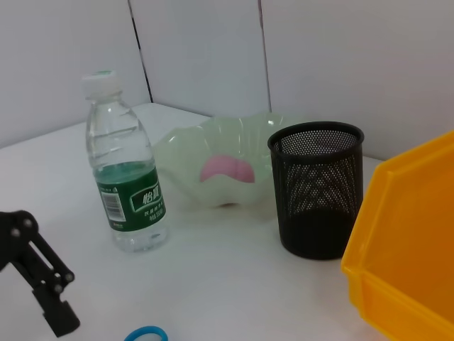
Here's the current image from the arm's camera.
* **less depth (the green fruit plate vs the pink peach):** pink peach
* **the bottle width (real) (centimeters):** 5.8
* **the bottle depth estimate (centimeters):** 40.6
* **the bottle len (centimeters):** 17.7
